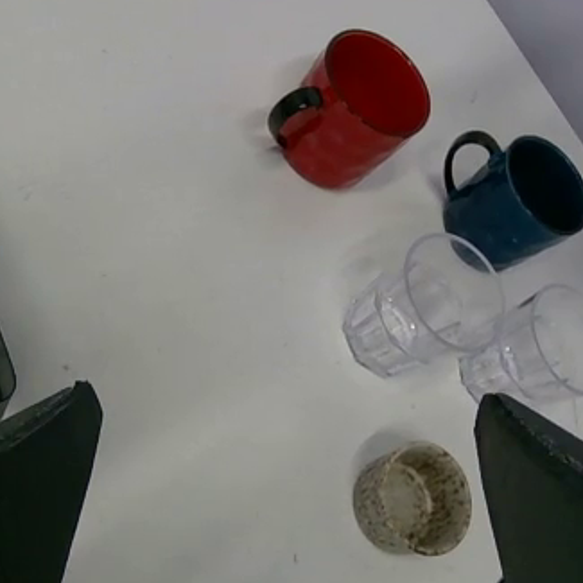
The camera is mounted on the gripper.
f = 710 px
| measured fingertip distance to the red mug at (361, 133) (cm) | 36.4 |
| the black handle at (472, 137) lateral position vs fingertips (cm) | right 12.6 |
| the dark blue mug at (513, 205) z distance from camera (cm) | 53.1 |
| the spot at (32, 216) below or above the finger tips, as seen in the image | above |
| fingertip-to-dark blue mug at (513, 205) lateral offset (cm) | right 15.4 |
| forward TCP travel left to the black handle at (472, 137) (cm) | 38.1 |
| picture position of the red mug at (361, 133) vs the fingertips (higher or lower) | higher |
